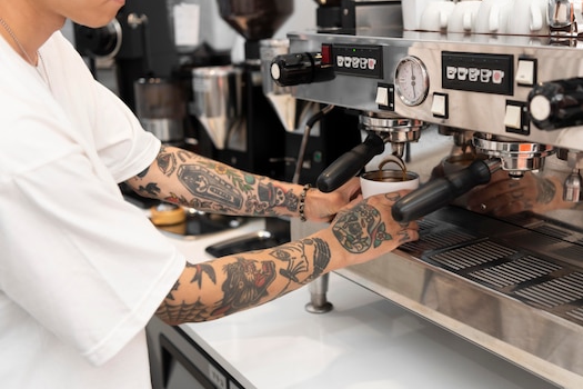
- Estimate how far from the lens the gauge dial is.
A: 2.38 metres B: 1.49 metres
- B
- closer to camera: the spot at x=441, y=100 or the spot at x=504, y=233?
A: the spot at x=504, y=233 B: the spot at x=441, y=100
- B
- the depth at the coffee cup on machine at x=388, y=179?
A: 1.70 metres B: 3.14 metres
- A
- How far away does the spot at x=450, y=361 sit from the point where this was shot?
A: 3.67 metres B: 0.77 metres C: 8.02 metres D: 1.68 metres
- D
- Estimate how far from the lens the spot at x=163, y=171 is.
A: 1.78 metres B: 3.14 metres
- A
